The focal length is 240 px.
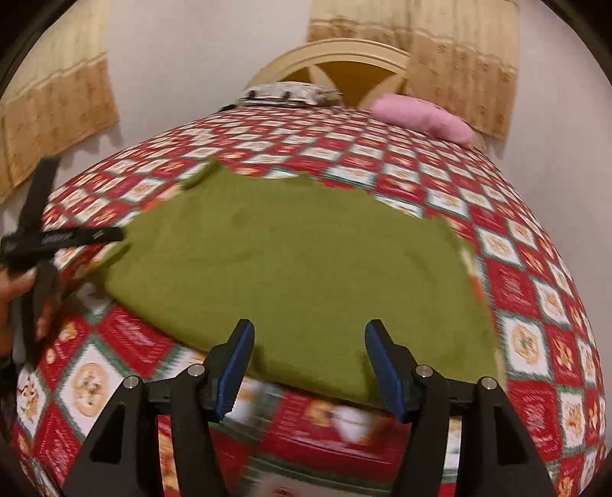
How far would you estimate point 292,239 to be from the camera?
24.6 cm

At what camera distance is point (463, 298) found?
0.193 metres

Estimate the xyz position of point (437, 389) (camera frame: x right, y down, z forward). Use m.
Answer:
(0.043, 0.042, 0.061)

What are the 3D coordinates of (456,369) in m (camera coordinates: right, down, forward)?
(0.112, 0.080, 0.139)

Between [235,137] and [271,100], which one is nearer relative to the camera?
[235,137]

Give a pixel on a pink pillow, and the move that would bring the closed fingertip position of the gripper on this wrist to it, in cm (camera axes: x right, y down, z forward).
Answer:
[421, 115], offset (54.2, -74.8, 74.4)

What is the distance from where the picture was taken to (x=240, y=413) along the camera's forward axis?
0.127m

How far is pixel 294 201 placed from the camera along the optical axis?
0.319m

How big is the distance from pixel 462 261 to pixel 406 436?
0.654ft

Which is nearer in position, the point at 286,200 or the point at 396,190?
the point at 286,200

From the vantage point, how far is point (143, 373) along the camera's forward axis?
0.133 meters

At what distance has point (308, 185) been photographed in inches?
13.99

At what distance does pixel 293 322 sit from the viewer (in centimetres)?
16.8

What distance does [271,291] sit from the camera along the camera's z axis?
18.7cm

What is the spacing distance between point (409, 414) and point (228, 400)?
0.198 feet

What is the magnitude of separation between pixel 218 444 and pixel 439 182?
589 millimetres

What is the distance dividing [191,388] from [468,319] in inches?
8.35

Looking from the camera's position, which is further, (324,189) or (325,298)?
(324,189)
